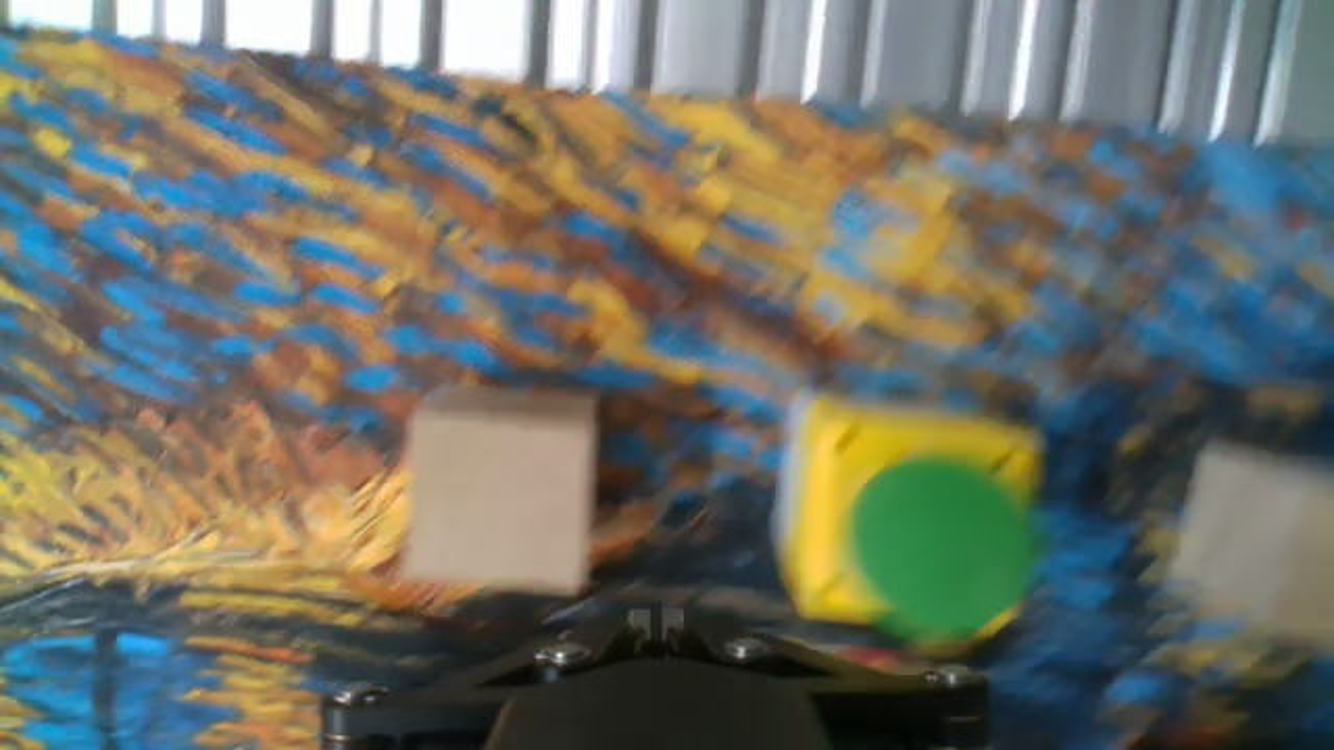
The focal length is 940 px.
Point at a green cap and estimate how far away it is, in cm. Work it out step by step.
Location: (943, 534)
Edge pixels: (906, 460), (980, 630)
Apparent size = √((980 − 906)² + (630 − 460)²) = 185 px
Real size ≈ 6.0 cm
Depth = focal length × real size ÷ apparent size = 940 × 6.0 ÷ 185 = 30.5 cm
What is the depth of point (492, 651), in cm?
37.8
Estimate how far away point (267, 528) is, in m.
0.369
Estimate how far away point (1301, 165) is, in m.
0.365
